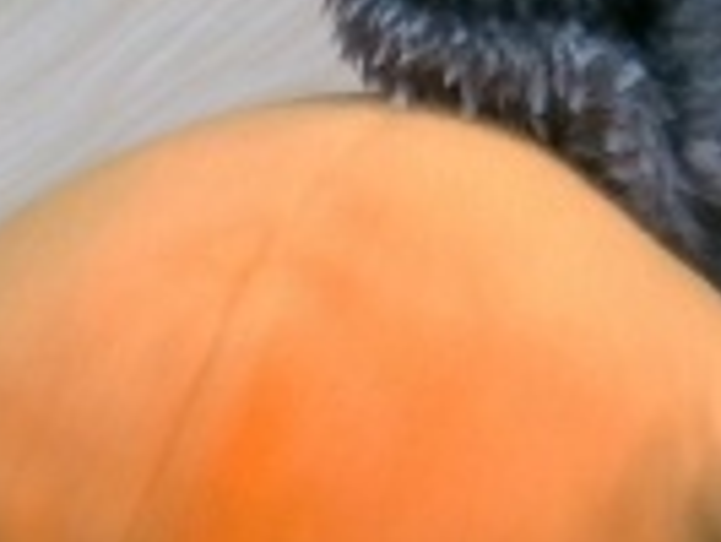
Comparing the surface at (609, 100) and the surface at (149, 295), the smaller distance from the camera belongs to the surface at (149, 295).
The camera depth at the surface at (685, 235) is 14.3cm.
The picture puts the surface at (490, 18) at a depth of 14.9cm.
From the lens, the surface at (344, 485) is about 9.0cm away.
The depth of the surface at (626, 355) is 10.1cm.
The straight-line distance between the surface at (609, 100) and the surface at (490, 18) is 1.8cm.
